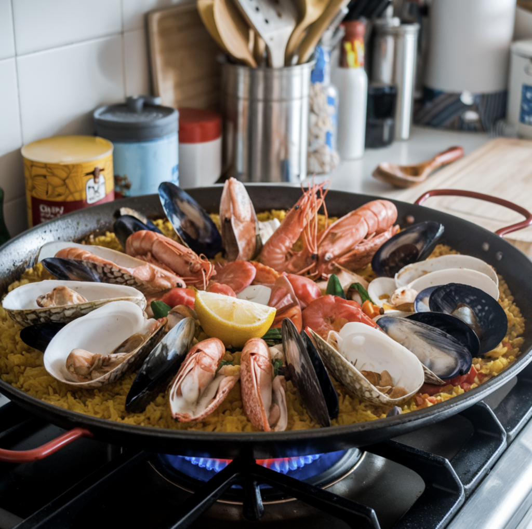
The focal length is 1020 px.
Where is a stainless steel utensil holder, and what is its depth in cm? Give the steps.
Position in the image: (265, 123)
Opposite edges: (265, 68), (265, 181)
Apparent size = 181 − 68 = 113 px
True size ≈ 13.9 cm
Distance from the camera = focal length × true size / apparent size = 1020 × 13.9 / 113 = 125.5 cm
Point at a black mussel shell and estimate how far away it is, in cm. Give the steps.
Position in the image: (303, 374)
Opposite edges: (283, 320), (323, 426)
Apparent size = √((323 − 283)² + (426 − 320)²) = 113 px
True size ≈ 8.8 cm
Distance from the camera = focal length × true size / apparent size = 1020 × 8.8 / 113 = 79.4 cm
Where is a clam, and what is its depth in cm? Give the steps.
Position in the image: (65, 302)
Opposite edges: (2, 305), (140, 292)
Apparent size = √((140 − 2)² + (305 − 292)²) = 139 px
True size ≈ 11.9 cm
Distance from the camera = focal length × true size / apparent size = 1020 × 11.9 / 139 = 87.3 cm
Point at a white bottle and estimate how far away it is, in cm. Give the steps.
Position in the image: (351, 92)
Opposite edges: (350, 159), (353, 20)
Apparent size = √((353 − 350)² + (159 − 20)²) = 139 px
True size ≈ 19.4 cm
Distance from the camera = focal length × true size / apparent size = 1020 × 19.4 / 139 = 142.4 cm
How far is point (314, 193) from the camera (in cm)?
104.3
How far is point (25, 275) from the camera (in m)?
0.949
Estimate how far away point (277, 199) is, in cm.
112.2
